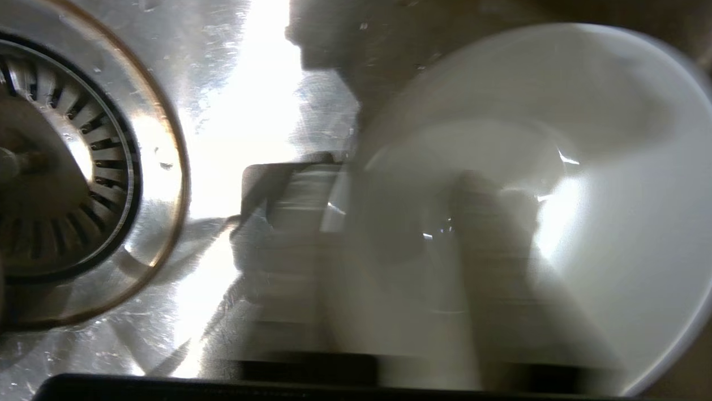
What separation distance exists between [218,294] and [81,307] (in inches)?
1.94

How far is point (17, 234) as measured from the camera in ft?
0.417

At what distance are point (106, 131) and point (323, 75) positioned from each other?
79mm

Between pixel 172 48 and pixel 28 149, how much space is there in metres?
0.060

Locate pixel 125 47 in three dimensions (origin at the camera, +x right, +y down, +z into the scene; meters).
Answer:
(-0.080, -0.053, 0.126)

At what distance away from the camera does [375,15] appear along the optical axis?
0.126m

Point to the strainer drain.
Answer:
(50, 166)

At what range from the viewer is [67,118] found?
125mm

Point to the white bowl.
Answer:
[560, 166]

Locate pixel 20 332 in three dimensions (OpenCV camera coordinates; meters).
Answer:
(-0.125, 0.049, 0.134)

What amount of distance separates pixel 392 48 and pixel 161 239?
11.4 centimetres

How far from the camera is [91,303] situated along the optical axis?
137 millimetres

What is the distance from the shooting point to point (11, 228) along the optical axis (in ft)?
0.414

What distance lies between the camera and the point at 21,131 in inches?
4.91

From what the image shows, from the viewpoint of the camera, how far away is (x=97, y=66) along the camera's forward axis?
0.124 m

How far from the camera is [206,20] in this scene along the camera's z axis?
13.0 cm
